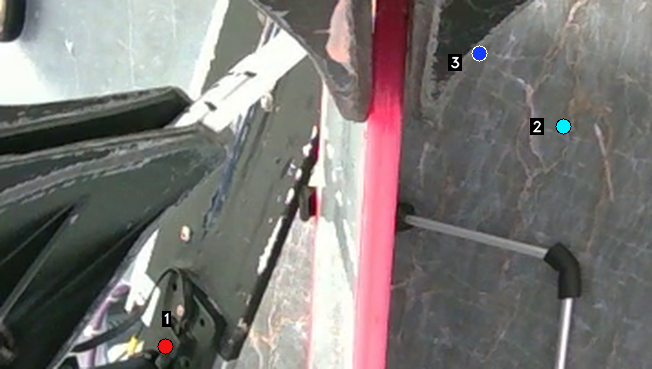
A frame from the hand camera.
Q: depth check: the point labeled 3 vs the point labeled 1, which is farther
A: point labeled 1
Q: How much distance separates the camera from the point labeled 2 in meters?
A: 0.353
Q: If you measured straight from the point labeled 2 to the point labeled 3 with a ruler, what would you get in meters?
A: 0.059
